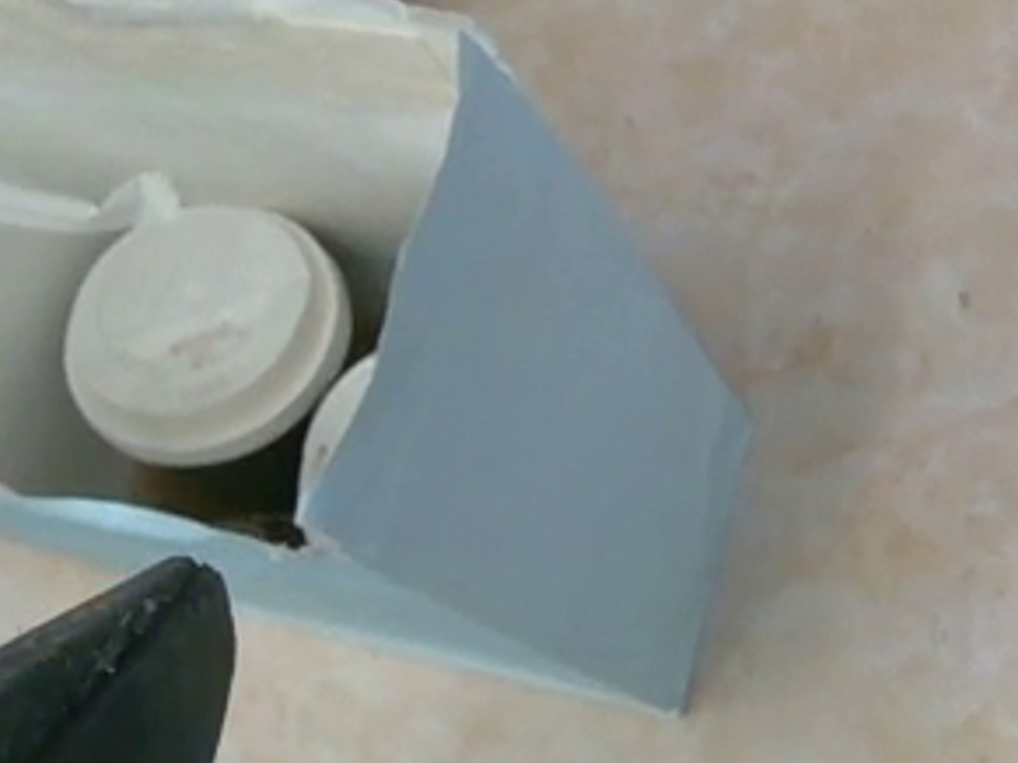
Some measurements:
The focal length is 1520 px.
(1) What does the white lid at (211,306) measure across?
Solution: 8.9 cm
